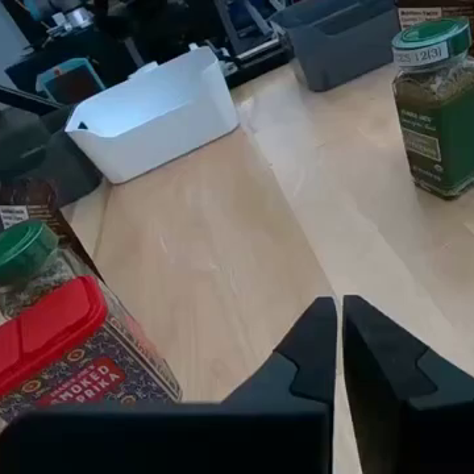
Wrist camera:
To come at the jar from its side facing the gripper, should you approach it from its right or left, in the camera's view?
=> left
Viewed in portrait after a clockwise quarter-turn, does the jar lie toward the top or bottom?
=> bottom
